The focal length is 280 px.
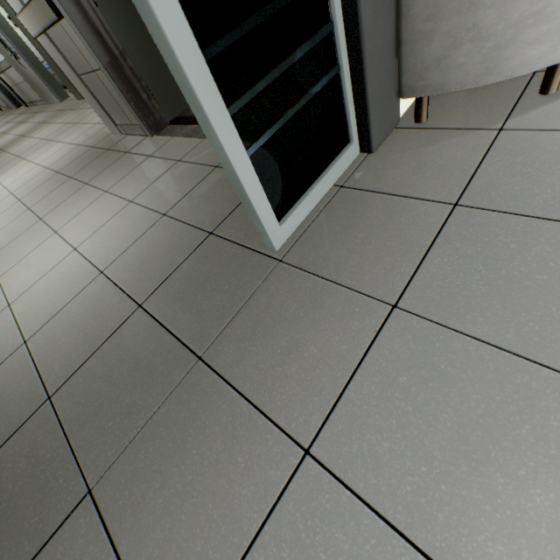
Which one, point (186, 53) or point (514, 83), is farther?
point (514, 83)

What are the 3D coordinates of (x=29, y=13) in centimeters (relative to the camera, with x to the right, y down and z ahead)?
(-216, -230, 241)

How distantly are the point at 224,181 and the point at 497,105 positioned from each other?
1469mm

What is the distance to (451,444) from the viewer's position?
651 mm

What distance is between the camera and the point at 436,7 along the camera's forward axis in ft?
3.45

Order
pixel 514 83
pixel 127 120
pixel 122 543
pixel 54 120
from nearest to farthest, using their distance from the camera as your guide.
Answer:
pixel 122 543 < pixel 514 83 < pixel 127 120 < pixel 54 120

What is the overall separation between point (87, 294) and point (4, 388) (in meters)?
0.53

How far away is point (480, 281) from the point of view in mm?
855

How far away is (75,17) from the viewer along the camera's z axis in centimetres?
217

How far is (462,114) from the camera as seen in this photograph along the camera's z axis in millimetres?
1375

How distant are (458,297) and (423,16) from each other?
3.62 feet

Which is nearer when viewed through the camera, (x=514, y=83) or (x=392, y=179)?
(x=392, y=179)

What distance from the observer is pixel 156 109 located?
2.76 meters

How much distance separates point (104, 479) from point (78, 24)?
3109mm

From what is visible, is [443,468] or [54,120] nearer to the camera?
[443,468]

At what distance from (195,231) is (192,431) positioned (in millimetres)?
1020

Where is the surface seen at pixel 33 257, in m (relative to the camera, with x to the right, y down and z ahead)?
(-1.81, -0.16, 2.06)

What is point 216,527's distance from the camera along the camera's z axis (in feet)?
2.32

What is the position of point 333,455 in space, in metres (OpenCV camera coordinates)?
(0.14, 0.45, 0.72)

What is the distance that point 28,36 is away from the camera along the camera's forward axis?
215 inches

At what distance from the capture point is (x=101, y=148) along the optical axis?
3.25 m

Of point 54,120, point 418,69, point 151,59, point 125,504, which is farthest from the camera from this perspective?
point 54,120

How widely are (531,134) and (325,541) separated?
1.58m
